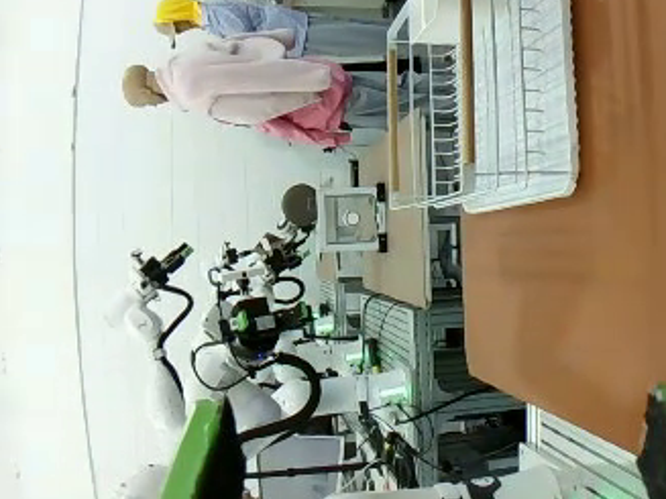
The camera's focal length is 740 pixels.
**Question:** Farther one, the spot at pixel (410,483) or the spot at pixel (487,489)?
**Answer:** the spot at pixel (410,483)

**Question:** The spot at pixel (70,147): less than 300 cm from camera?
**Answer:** no

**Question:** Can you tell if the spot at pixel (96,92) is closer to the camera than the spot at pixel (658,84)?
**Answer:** no

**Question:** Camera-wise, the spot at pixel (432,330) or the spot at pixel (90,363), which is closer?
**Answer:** the spot at pixel (432,330)

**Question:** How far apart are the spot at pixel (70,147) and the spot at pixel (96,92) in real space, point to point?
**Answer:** 46 cm

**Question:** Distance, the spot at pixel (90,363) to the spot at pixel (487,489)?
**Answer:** 460 cm

